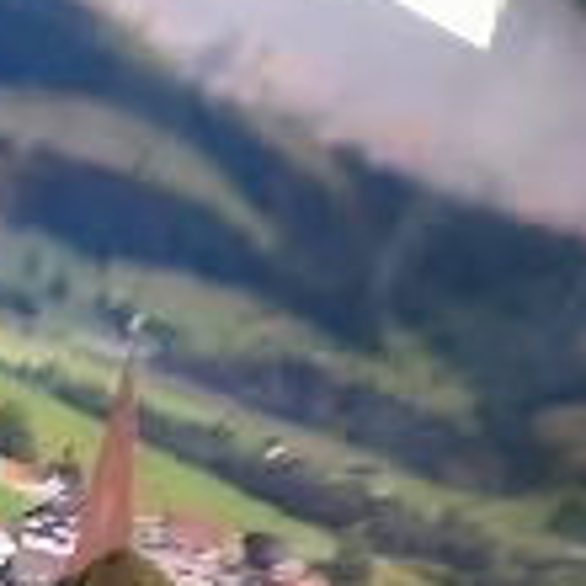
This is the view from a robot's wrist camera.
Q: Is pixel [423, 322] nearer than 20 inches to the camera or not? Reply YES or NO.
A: NO
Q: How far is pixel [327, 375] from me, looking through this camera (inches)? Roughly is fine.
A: approximately 29 inches
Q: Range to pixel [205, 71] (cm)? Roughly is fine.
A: approximately 75 centimetres
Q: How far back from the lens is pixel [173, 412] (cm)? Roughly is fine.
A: approximately 66 centimetres
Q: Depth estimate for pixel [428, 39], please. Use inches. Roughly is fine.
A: approximately 35 inches
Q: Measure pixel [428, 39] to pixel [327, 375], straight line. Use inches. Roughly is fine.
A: approximately 11 inches
